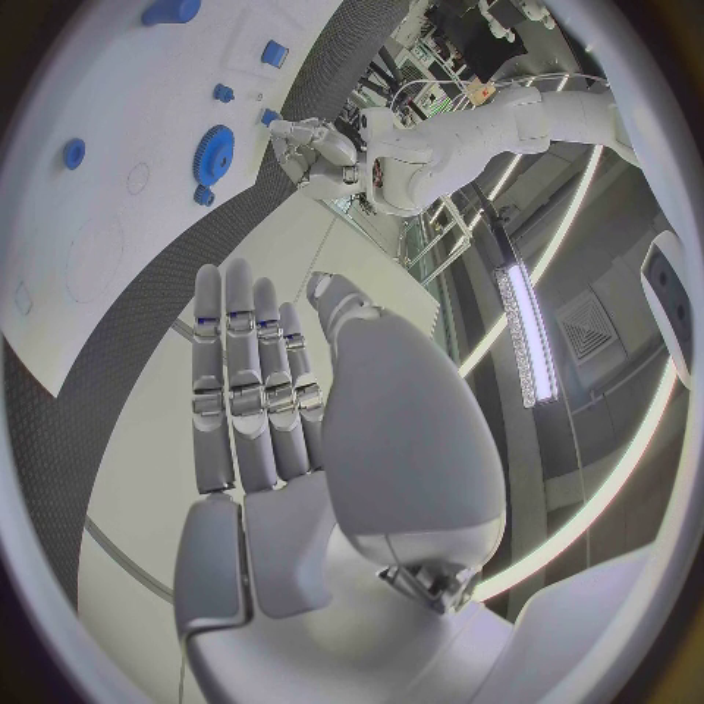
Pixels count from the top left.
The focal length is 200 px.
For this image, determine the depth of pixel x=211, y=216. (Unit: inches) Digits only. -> 9.0
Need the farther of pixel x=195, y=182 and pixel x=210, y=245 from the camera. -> pixel x=210, y=245
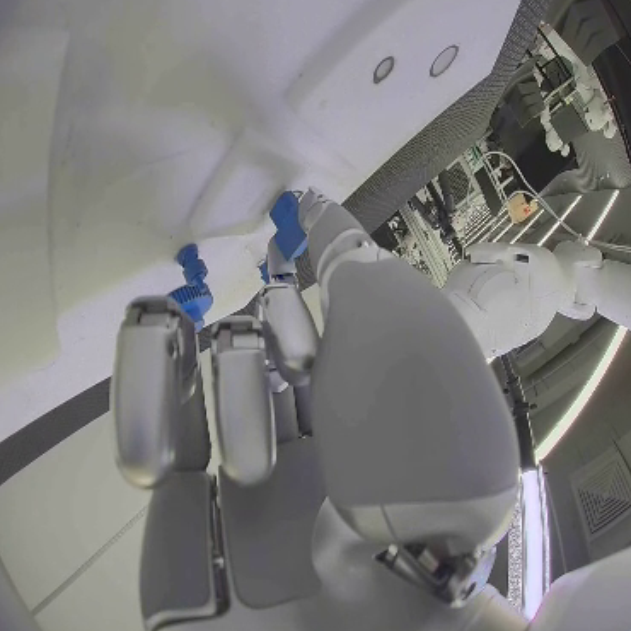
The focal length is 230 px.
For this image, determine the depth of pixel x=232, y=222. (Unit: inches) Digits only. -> 5.0
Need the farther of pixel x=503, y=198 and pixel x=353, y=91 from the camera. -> pixel x=503, y=198
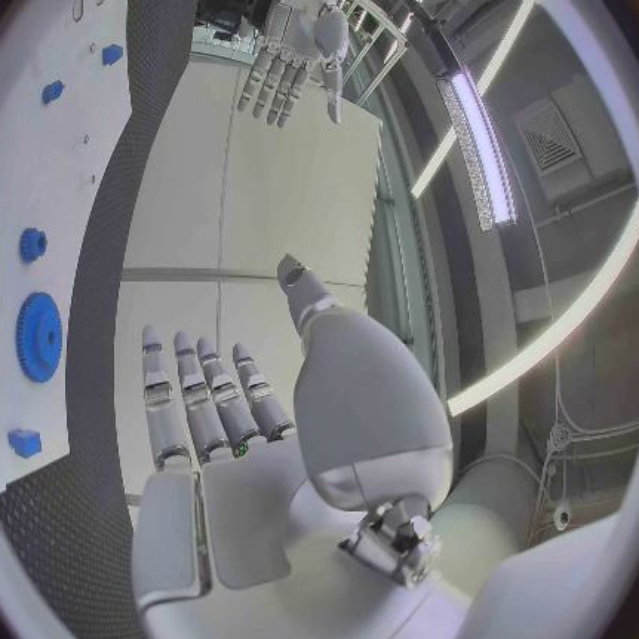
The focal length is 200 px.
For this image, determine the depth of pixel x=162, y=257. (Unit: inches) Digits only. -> 24.3
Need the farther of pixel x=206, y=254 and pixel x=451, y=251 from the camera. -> pixel x=451, y=251
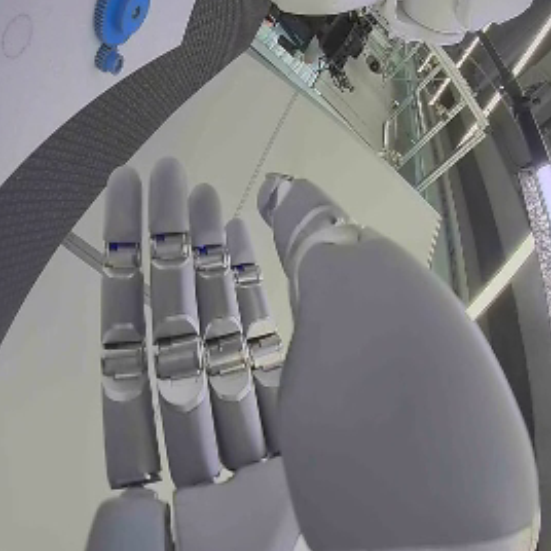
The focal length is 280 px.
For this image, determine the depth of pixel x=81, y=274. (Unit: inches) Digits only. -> 27.5
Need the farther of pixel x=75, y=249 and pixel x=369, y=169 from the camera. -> pixel x=369, y=169
